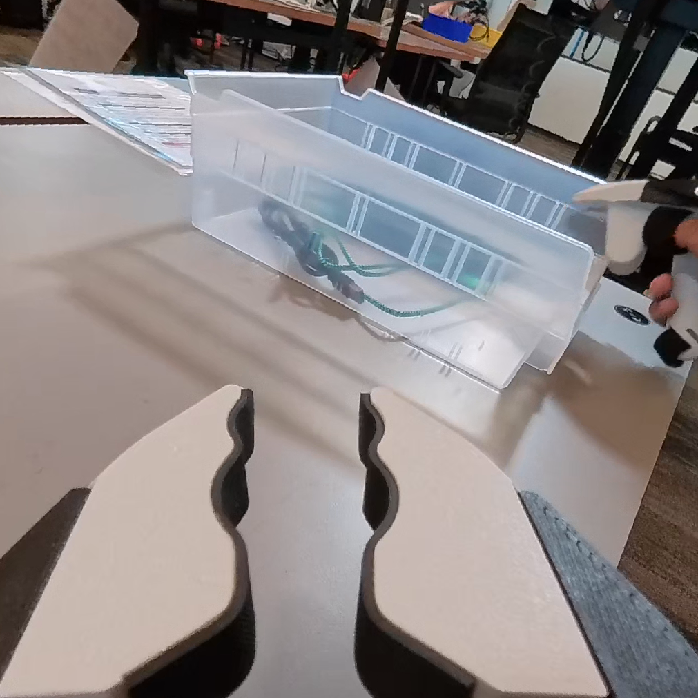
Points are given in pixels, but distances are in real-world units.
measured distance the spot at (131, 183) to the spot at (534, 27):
132.9 inches
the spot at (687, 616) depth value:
49.2 inches
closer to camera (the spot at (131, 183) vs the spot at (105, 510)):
The spot at (105, 510)
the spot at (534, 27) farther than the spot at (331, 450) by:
118.2 inches
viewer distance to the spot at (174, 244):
16.1 inches
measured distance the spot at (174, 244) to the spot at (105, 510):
13.9 inches
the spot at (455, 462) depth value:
3.9 inches
